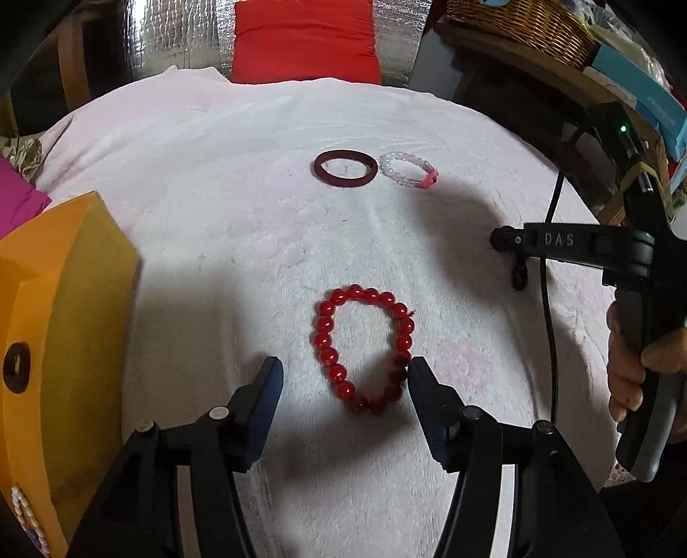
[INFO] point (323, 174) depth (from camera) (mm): 205
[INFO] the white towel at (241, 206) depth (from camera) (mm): 180
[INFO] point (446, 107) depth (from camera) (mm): 418
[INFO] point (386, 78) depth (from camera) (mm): 693
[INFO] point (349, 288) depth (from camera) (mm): 151
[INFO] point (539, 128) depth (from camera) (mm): 566
